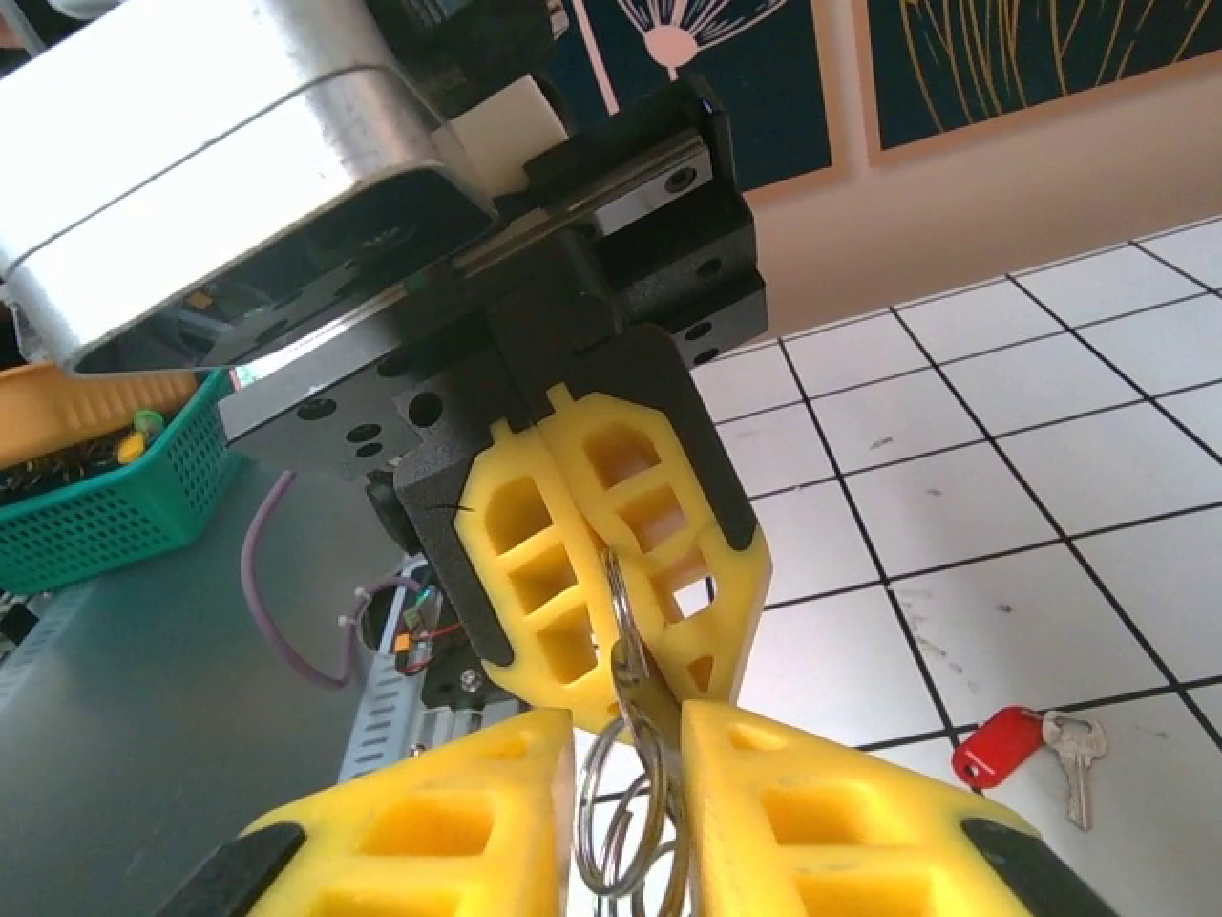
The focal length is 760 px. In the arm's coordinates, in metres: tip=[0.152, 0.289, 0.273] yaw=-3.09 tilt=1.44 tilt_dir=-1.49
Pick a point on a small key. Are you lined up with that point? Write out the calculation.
Small key: at (1075, 736)
Going straight down, the gripper lands: below the picture
Error right in the picture ≈ 0.142 m
Error up in the picture ≈ 0.149 m
Picture right, in the arm's axes = (cos(yaw), sin(yaw)) = (cos(-3.09), sin(-3.09)) = (-0.999, -0.052)
Picture up, in the arm's axes = (-sin(yaw), cos(yaw)) = (0.052, -0.999)
Move = error right × picture right + error up × picture up = 0.142 × (-0.999, -0.052) + 0.149 × (0.052, -0.999) = (-0.134, -0.156) m
Goal = tip + move = (0.152, 0.289) + (-0.134, -0.156) = (0.018, 0.133) m
Distance to move = √((-0.134)² + (-0.156)²) = 0.206 m
Lined up (within 0.02 m)? 0.206 ≥ 0.02, so no
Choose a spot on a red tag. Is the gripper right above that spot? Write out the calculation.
Red tag: at (1007, 740)
Going straight down, the gripper lands: below the picture
Error right in the picture ≈ 0.114 m
Error up in the picture ≈ 0.152 m
Picture right, in the arm's axes = (cos(yaw), sin(yaw)) = (cos(-3.09), sin(-3.09)) = (-0.999, -0.052)
Picture up, in the arm's axes = (-sin(yaw), cos(yaw)) = (0.052, -0.999)
Move = error right × picture right + error up × picture up = 0.114 × (-0.999, -0.052) + 0.152 × (0.052, -0.999) = (-0.106, -0.158) m
Goal = tip + move = (0.152, 0.289) + (-0.106, -0.158) = (0.046, 0.131) m
Distance to move = √((-0.106)² + (-0.158)²) = 0.190 m
Lined up (within 0.02 m)? 0.190 ≥ 0.02, so no
